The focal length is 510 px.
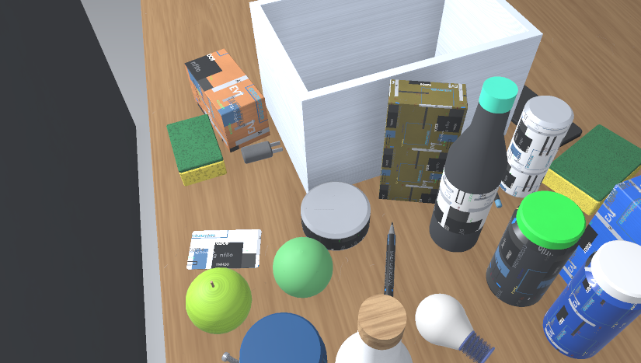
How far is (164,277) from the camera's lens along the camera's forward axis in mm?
597

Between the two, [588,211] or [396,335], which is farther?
[588,211]

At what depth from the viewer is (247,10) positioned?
3.074ft

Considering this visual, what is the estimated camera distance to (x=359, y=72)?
793 millimetres

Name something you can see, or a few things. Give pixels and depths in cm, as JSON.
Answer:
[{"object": "can", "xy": [336, 214], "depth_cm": 60.3}, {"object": "card", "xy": [224, 249], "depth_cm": 61.7}, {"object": "ball", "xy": [302, 267], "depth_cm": 52.9}]

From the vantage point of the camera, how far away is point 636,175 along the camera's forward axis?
67.2cm

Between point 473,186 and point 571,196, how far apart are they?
209mm

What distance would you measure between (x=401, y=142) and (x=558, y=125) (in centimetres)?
17.0

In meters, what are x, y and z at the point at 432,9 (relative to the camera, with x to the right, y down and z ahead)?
(0.166, -0.255, 0.752)

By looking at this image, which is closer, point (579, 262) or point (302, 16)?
point (579, 262)

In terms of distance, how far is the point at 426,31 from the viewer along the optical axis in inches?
30.73

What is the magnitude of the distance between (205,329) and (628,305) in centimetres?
39.2

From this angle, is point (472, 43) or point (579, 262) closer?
point (579, 262)

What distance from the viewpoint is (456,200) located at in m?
0.534

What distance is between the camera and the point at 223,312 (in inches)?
20.05

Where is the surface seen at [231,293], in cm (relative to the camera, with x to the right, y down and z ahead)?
(-9.1, 11.4, 51.6)

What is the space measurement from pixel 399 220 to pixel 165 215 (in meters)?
0.300

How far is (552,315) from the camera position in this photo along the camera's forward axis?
1.689ft
